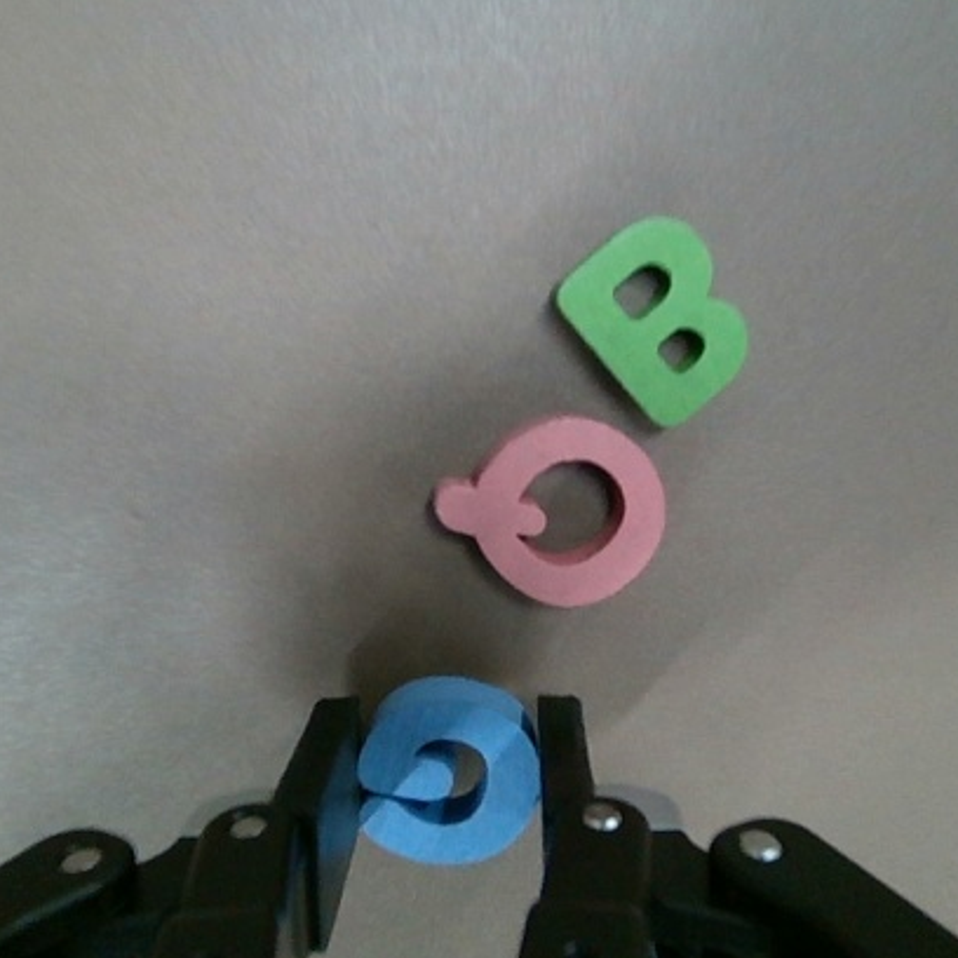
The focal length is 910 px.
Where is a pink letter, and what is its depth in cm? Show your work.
Location: (491, 510)
Endpoints: (501, 447), (632, 578)
Span in pixels = √((632 - 501)² + (578 - 447)²) = 185 px
Actual span ≈ 3.2 cm
Depth = focal length · actual span / span in pixels = 910 · 3.2 / 185 = 15.7 cm
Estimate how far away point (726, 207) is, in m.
0.155
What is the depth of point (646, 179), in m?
0.153
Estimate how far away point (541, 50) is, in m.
0.148
